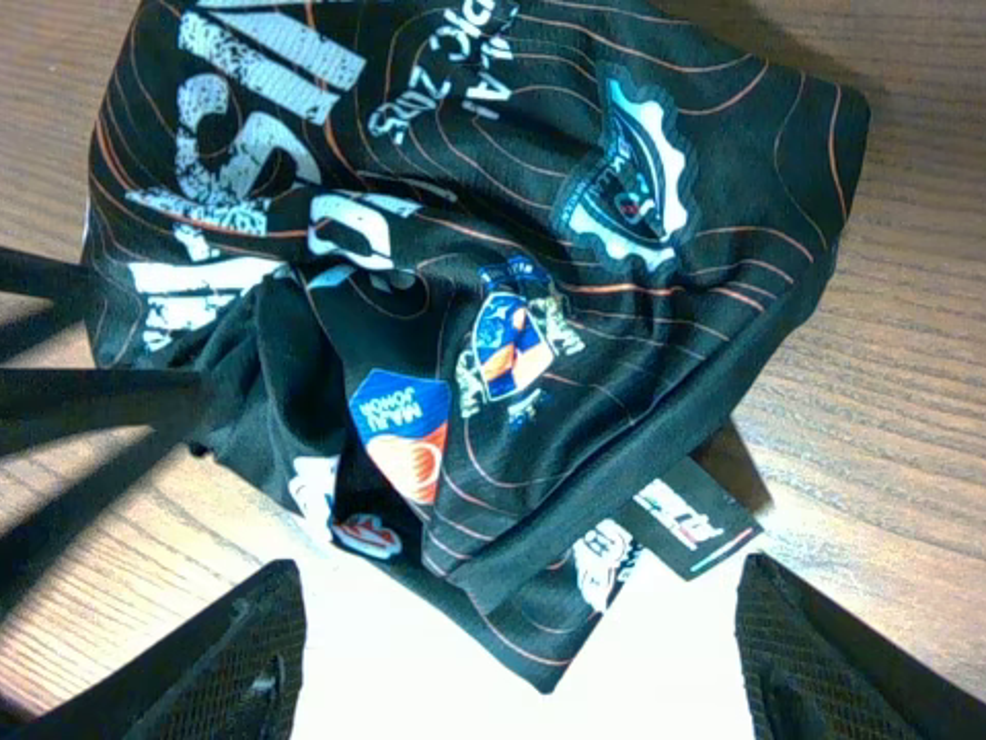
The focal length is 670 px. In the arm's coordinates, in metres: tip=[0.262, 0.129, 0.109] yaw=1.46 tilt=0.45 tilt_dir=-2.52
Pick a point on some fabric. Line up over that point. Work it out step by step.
Fabric: pixel (469, 212)
Spot straight below the gripper: (613, 476)
Offset right in the picture ≈ -0.046 m
Offset up in the picture ≈ 0.069 m
Picture right, in the arm's axes = (cos(yaw), sin(yaw)) = (cos(1.46), sin(1.46)) = (0.111, 0.994)
Picture up, in the arm's axes = (-sin(yaw), cos(yaw)) = (-0.994, 0.111)
Move = offset right × picture right + offset up × picture up = -0.046 × (0.111, 0.994) + 0.069 × (-0.994, 0.111) = (-0.074, -0.038) m
Goal = tip + move = (0.262, 0.129) + (-0.074, -0.038) = (0.188, 0.091) m
Distance to move = √((-0.074)² + (-0.038)²) = 0.083 m
Already lined up (within 0.02 m)? 0.083 ≥ 0.02, so no
